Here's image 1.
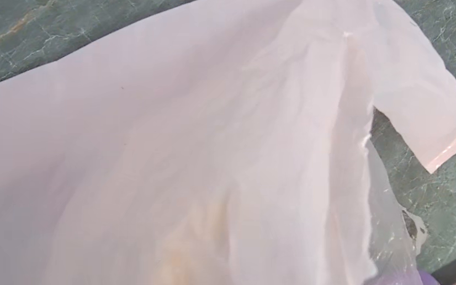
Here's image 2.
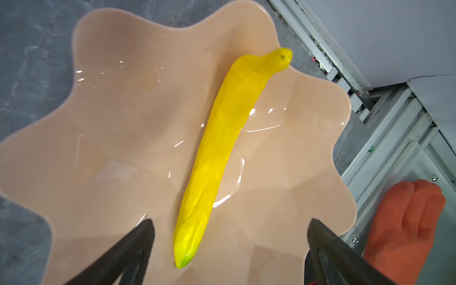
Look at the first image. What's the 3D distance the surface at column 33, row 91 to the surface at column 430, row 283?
358 mm
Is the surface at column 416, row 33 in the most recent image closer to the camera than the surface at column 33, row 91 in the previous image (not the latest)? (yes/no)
yes
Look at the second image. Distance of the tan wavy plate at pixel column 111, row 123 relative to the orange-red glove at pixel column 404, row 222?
369 mm
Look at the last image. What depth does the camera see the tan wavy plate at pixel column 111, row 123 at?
130 mm
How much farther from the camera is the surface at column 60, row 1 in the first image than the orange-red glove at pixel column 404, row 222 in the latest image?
165 mm
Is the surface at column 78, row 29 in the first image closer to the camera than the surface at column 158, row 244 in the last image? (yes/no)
no
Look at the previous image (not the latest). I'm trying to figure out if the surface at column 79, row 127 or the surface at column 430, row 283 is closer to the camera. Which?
the surface at column 430, row 283
